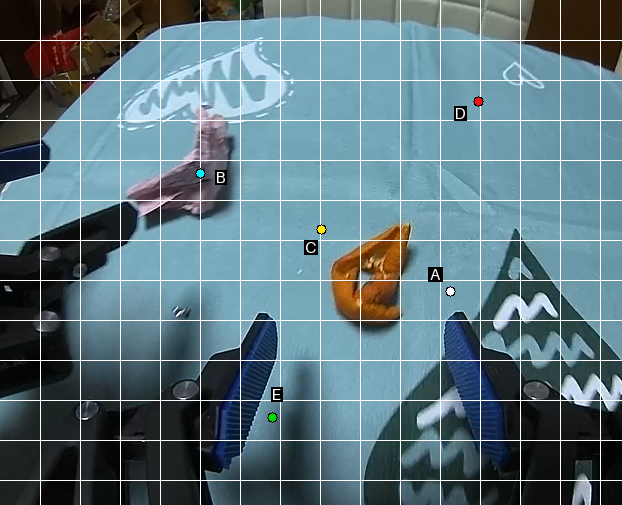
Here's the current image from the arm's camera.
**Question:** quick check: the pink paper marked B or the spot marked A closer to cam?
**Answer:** The spot marked A

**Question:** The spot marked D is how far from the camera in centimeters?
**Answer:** 24.0cm

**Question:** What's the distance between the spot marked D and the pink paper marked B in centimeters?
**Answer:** 21.4cm

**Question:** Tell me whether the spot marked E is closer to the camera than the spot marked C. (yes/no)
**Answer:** Yes

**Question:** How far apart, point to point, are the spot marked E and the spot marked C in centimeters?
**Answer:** 9.8cm

